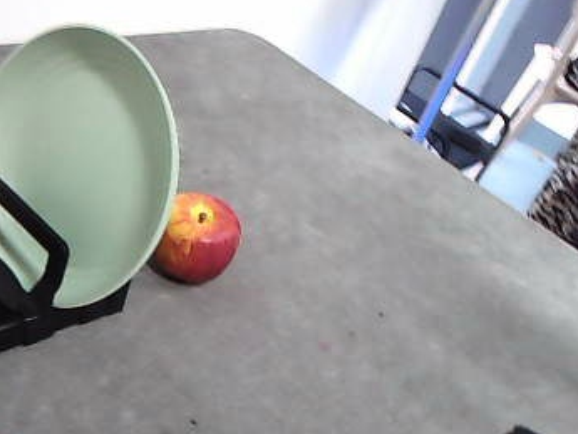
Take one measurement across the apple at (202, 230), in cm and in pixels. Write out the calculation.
Actual span ≈ 7.4 cm
Edge pixels: (184, 281), (215, 198)
Span in the image = √((215 - 184)² + (281 - 198)²) = 89 px
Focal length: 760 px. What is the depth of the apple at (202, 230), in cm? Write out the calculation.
Distance from the camera = focal length × actual span / span in the image = 760 × 7.4 / 89 = 63.2 cm
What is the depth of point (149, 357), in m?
0.570
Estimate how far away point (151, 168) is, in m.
0.519
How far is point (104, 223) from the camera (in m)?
0.544
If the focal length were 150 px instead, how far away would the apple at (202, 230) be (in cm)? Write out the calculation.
Distance from the camera = focal length × actual span / span in the image = 150 × 7.4 / 89 = 12.5 cm
